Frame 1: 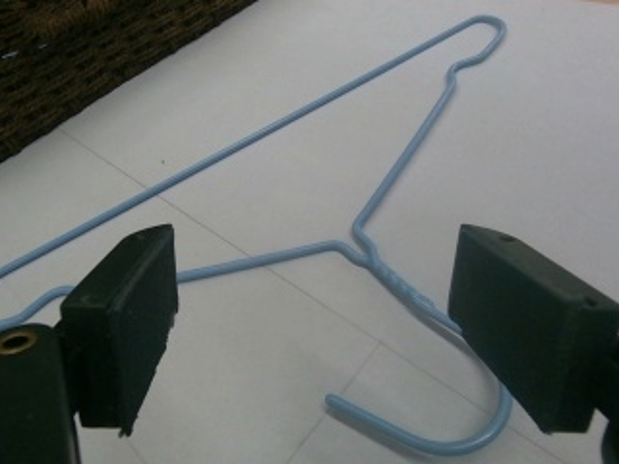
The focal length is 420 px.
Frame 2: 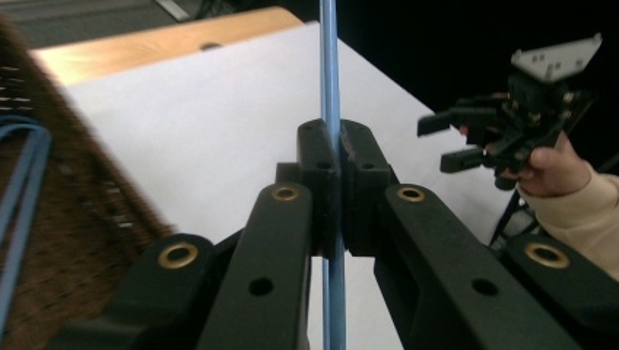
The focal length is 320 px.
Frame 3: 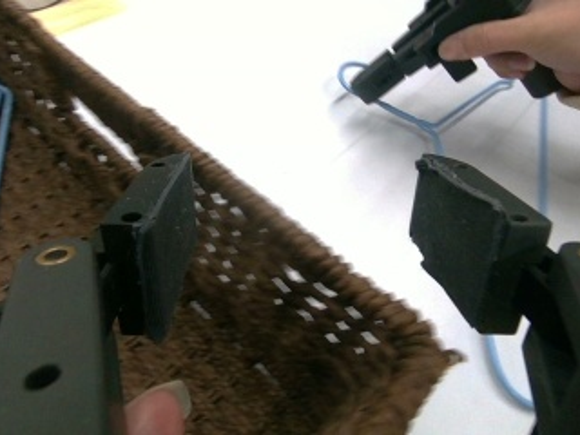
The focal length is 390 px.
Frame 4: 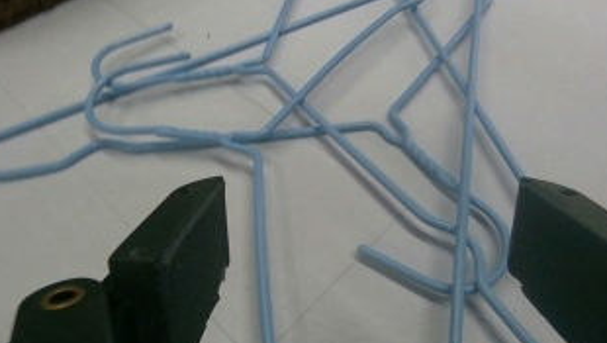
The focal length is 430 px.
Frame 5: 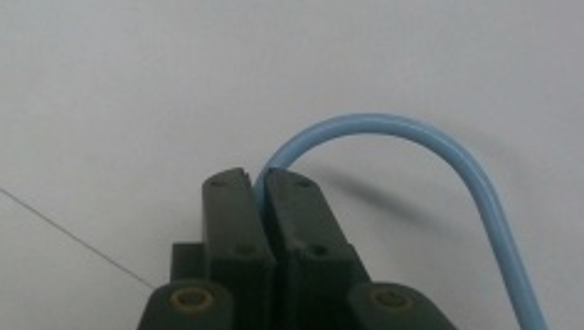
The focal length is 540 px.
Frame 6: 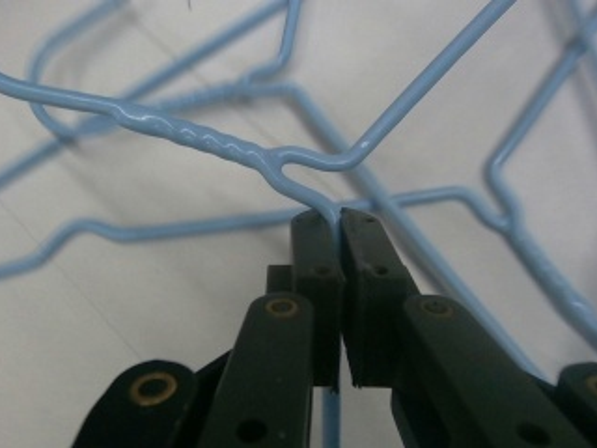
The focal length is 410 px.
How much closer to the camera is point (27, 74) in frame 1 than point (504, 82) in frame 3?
152 mm.

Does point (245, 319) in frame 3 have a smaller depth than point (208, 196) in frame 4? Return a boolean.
False

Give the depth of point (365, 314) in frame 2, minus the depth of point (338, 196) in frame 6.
173 mm.

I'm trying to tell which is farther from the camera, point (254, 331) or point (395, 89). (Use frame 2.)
Point (395, 89).

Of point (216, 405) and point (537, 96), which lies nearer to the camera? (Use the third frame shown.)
Point (216, 405).

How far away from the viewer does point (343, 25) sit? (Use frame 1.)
Approximately 338 mm.

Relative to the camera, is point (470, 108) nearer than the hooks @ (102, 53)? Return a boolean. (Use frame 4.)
True

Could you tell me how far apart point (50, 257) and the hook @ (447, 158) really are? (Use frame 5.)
Approximately 101 mm.

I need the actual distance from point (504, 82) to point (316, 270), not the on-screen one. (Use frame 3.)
Approximately 405 mm.

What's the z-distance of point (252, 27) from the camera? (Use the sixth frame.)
Approximately 160 mm.

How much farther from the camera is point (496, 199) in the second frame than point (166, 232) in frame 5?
369 mm.

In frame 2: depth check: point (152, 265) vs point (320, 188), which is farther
Point (320, 188).

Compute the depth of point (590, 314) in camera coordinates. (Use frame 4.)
Approximately 71 mm.

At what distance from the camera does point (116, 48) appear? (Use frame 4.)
Approximately 281 mm.

